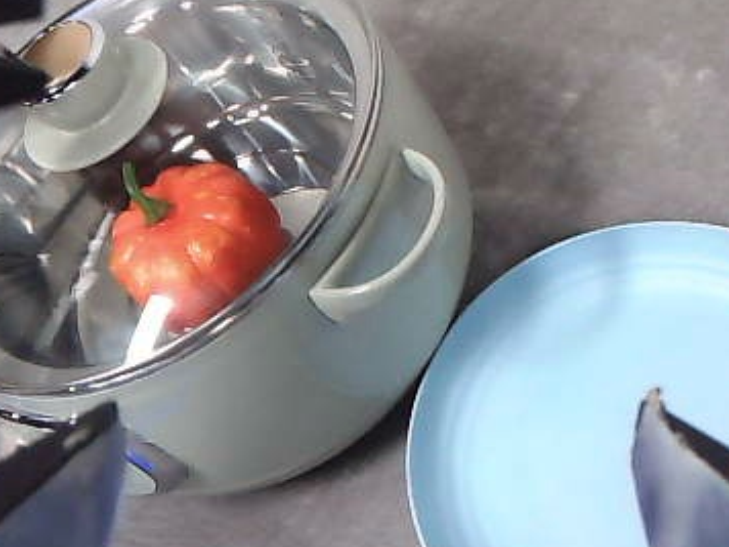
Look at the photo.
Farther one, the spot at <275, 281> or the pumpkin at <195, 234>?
the pumpkin at <195, 234>

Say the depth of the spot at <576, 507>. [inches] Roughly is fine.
15 inches

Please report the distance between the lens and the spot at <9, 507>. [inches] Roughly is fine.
4 inches

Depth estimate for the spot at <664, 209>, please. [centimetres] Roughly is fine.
44 centimetres

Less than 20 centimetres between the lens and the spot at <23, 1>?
no

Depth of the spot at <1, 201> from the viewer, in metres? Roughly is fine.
0.46 metres

